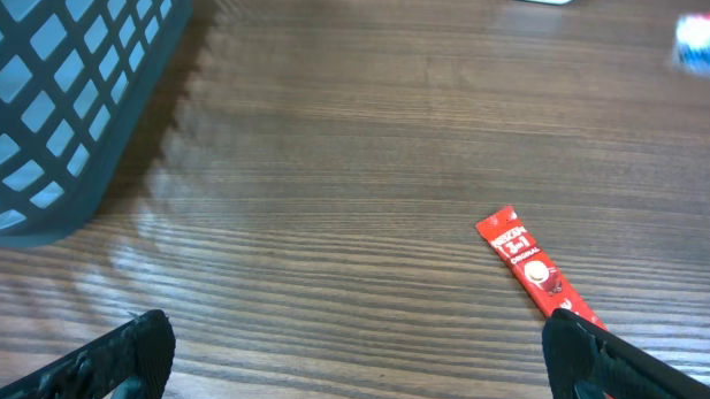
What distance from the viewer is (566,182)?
32.3 centimetres

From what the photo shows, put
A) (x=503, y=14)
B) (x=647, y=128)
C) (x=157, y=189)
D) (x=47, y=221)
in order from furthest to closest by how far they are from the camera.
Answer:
(x=503, y=14) > (x=647, y=128) > (x=157, y=189) > (x=47, y=221)

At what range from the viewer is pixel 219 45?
0.391 metres

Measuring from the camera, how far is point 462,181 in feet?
1.039

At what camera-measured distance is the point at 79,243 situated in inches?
10.57

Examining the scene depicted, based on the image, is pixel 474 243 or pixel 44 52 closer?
pixel 44 52

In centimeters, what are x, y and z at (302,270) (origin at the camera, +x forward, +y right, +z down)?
(26.7, -3.8, 5.1)

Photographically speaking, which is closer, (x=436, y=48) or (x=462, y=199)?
(x=462, y=199)

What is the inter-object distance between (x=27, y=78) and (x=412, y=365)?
0.887 feet

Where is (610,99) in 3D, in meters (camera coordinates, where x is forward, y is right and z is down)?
(0.384, 0.268, -0.105)

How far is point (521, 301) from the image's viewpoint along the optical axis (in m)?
0.264

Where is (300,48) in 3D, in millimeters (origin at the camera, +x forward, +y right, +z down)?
(396, -57, -160)

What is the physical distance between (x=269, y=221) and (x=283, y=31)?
0.238m

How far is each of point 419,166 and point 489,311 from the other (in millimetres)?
130

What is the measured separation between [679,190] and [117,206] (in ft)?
1.551

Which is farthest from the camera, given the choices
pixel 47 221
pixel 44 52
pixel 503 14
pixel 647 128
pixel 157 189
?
pixel 503 14

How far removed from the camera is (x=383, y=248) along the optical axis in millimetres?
279

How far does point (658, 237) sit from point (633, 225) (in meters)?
0.020

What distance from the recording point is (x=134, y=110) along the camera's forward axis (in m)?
0.309

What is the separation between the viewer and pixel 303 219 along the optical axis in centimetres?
28.9

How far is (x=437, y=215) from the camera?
11.71 inches

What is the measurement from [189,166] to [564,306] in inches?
11.97

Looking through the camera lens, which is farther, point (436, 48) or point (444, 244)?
point (436, 48)
